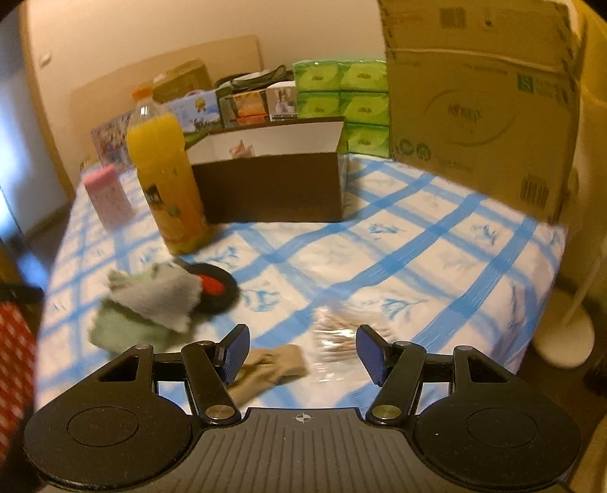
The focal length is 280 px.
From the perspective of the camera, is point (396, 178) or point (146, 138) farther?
point (396, 178)

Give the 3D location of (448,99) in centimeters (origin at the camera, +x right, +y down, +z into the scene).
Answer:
(27.2, -30.6, 41.9)

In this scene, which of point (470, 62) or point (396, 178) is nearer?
point (470, 62)

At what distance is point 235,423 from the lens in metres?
0.055

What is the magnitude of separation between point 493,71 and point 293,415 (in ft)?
1.749

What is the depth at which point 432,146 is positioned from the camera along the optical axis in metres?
0.517

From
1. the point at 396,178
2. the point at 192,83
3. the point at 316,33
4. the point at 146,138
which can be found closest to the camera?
the point at 146,138

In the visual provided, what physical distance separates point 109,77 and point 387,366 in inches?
78.25

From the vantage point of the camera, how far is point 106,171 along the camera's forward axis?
494 mm

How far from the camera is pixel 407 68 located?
45.1 centimetres

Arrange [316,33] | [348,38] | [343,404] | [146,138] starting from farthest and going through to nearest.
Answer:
[316,33] > [348,38] > [146,138] > [343,404]

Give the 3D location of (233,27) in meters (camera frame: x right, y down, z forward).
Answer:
(-0.488, -1.657, 1.443)

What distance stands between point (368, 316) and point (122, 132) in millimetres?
1077

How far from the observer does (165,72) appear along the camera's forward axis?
1.344m

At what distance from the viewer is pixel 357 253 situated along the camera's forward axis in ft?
1.265

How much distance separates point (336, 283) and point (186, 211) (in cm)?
25.2

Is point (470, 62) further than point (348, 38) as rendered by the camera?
No

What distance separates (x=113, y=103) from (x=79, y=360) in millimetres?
1696

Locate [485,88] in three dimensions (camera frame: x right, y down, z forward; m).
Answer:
(0.310, -0.295, 0.341)

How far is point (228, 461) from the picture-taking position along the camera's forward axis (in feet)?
0.137

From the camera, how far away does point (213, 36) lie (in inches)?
55.70

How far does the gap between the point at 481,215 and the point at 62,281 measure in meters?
0.812

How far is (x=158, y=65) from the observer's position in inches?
50.94
